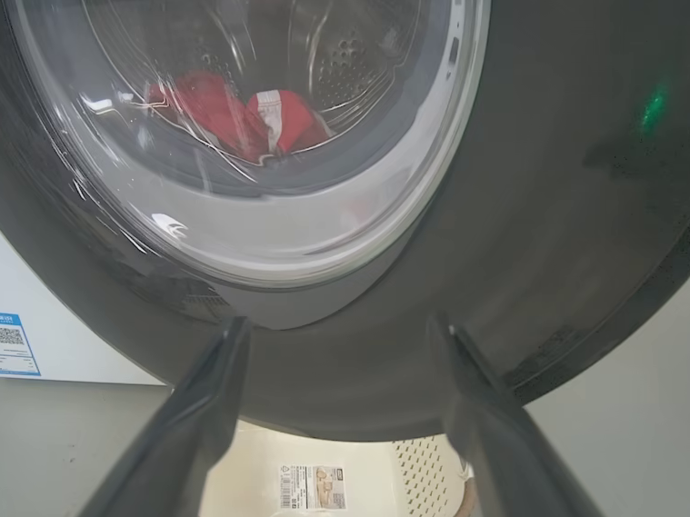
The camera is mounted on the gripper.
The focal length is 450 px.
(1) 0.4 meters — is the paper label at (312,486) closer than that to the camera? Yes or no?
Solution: No
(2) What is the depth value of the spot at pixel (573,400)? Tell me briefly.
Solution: Roughly 0.751 meters from the viewpoint.
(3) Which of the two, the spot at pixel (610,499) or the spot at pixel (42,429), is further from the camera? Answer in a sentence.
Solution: The spot at pixel (610,499), it's more distant.
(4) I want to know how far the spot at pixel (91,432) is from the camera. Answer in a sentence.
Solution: It's about 0.531 meters away.
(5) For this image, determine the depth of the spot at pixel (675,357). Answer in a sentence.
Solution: The spot at pixel (675,357) sits about 0.921 meters away.
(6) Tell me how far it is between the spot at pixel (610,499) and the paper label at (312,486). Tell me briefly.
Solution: Close to 0.432 meters.
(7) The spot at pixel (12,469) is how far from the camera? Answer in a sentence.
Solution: The spot at pixel (12,469) sits about 0.475 meters away.
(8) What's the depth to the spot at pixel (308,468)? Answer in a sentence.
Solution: It's 0.552 meters away.
